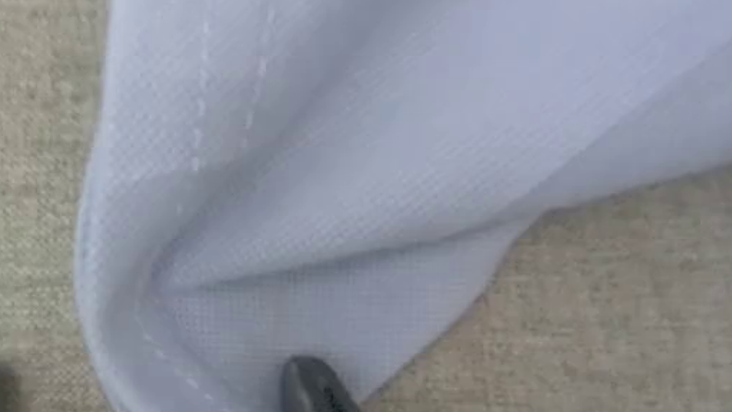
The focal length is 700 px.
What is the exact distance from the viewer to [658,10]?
0.121 meters

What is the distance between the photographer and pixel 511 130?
111 millimetres

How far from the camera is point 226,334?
0.098 m

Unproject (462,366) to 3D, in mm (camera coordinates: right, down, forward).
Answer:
(14, 24, 107)

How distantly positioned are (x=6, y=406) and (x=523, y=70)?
0.088 m

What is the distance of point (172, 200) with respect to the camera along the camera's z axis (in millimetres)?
90

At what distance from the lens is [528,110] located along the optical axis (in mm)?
113

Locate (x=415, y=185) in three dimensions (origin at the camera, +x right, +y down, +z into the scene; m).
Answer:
(0.006, -0.003, 0.105)

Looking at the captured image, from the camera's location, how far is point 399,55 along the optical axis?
0.369 feet

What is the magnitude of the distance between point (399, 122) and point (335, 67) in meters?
0.012

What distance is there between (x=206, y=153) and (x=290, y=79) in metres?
0.016

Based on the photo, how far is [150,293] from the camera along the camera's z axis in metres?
0.093

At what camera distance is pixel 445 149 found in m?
0.108

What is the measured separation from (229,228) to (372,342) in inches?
1.05

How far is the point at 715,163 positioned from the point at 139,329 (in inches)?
3.79

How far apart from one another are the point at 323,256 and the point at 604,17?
0.055m

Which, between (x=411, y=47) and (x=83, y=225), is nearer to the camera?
(x=83, y=225)

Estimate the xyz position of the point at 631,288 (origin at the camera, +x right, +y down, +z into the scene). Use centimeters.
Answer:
(4.0, 1.3, 12.1)

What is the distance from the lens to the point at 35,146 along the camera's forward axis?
0.097 metres
